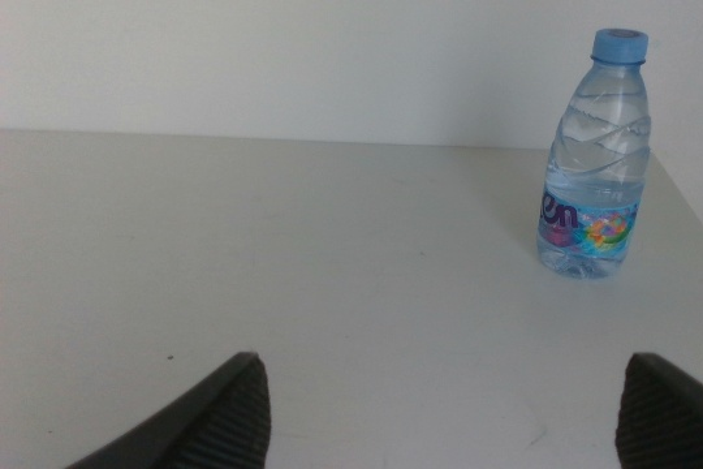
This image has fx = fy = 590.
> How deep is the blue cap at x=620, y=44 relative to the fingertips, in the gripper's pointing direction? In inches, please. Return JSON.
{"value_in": 10.2}
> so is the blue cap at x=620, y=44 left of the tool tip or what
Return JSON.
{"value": false}
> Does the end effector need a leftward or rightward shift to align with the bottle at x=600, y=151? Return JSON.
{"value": "right"}
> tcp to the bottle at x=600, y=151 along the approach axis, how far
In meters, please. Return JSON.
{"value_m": 0.276}
